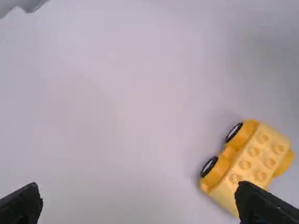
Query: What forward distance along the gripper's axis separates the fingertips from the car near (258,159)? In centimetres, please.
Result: Approx. 8.1 centimetres.
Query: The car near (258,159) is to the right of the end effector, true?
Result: Yes.
